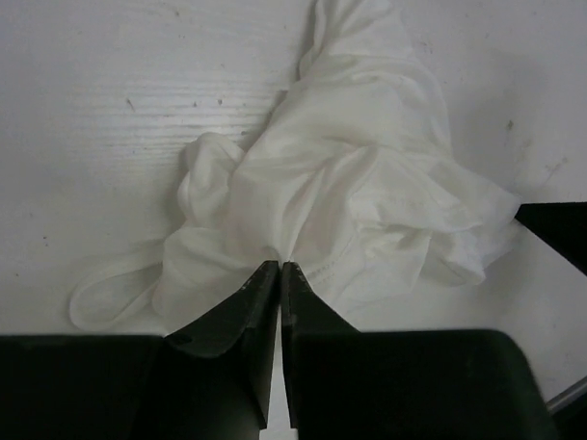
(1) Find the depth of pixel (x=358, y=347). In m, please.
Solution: The depth is 0.033 meters.
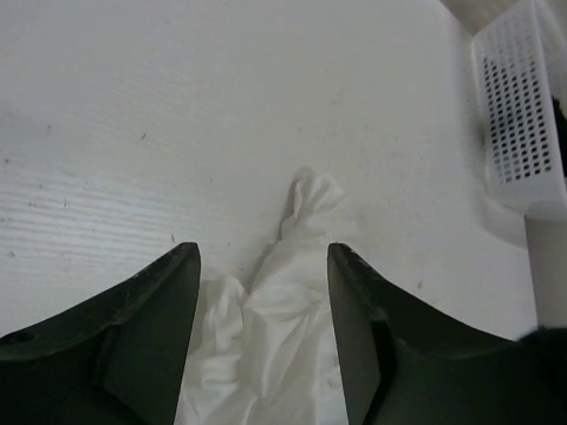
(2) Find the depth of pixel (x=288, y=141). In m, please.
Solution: The depth is 0.376 meters.
